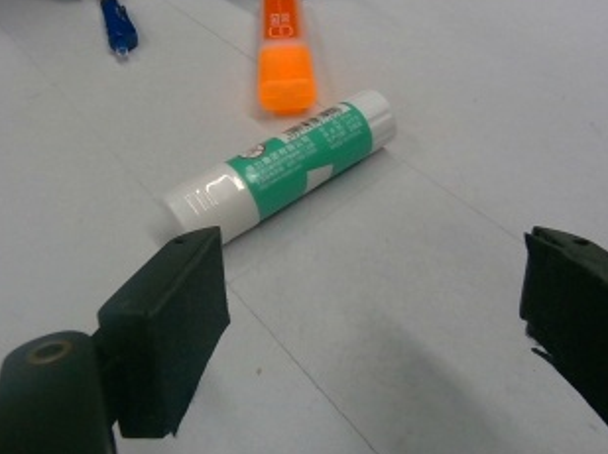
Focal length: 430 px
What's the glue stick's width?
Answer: Roughly 2.4 cm.
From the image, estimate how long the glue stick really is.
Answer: Probably 9.5 cm.
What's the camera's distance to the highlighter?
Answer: Approximately 20.9 cm.
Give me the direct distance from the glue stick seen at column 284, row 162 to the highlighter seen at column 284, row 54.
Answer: approx 8.1 cm
